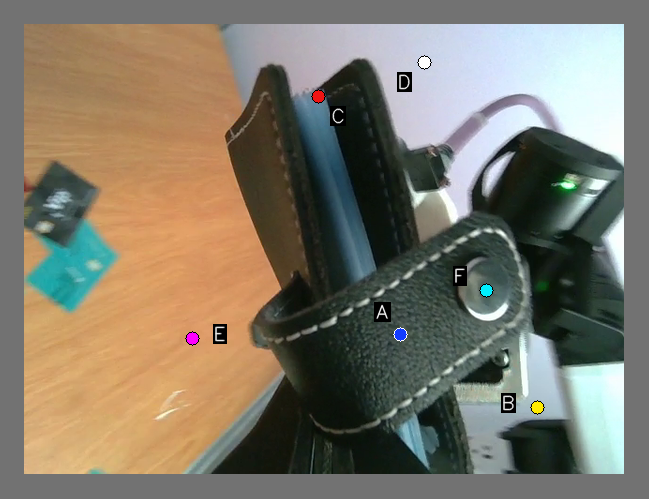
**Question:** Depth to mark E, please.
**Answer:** 0.494 metres

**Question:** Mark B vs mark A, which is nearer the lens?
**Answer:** Mark A

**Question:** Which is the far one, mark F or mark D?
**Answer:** Mark D

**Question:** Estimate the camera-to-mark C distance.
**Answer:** 0.078 metres

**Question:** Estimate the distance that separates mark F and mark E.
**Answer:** 0.492 metres

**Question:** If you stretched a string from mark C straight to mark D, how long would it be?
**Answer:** 0.654 metres

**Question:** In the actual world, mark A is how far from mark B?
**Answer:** 0.834 metres

